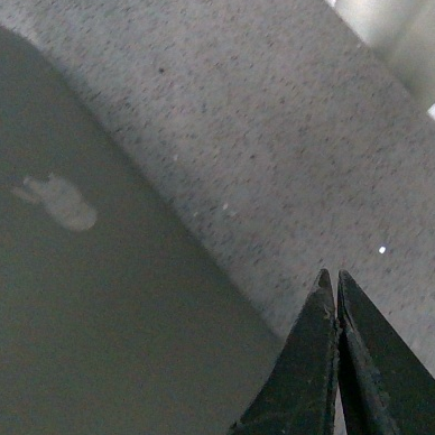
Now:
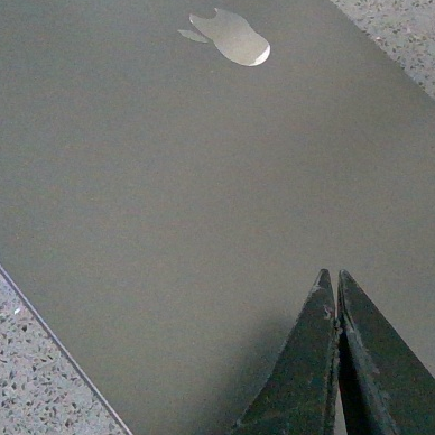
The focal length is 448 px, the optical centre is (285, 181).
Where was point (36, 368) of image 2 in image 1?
out of view
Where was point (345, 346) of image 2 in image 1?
on the gripper
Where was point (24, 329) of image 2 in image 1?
out of view
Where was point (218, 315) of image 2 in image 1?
out of view
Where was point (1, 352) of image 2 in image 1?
out of view
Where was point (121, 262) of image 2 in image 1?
out of view
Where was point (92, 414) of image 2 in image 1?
out of view
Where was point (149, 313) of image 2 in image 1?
out of view
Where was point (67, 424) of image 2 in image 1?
out of view
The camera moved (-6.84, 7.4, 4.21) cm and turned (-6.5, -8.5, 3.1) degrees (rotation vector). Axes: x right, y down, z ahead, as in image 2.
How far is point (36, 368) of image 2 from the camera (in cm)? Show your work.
Match in image 1: out of view, so can't triangulate
Depth by eye ≈ 19.8 cm
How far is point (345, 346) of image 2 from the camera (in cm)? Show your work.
Match in image 1: it moves with the camera, so can't triangulate
Depth by eye ≈ 8.2 cm
